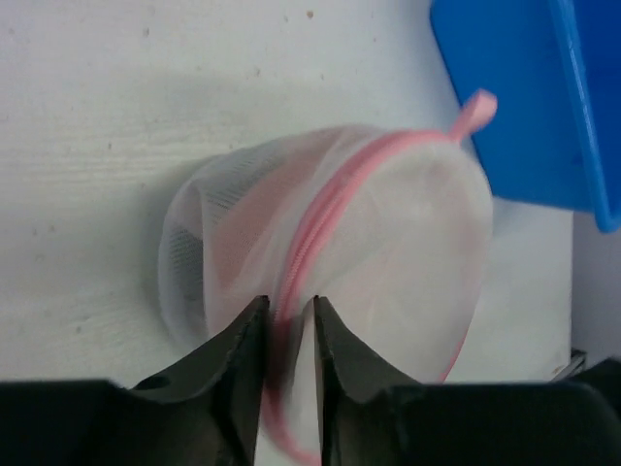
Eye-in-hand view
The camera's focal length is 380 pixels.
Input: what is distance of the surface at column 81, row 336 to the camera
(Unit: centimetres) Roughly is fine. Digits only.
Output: 21
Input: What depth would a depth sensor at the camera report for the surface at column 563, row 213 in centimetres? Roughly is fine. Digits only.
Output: 60
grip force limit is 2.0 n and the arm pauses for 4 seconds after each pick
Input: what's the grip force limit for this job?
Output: 2.0 n
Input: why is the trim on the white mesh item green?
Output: the trim is actually pink, not green.
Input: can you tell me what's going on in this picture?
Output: a dark two-fingered gripper is at the pink edge of a white mesh pouch or bag on a pale speckled surface, with part of a blue container at the upper right.
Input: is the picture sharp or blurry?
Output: blurry
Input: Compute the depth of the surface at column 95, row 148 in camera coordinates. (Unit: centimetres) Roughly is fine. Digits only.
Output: 21
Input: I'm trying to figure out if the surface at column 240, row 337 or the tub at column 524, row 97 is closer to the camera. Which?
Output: surface at column 240, row 337
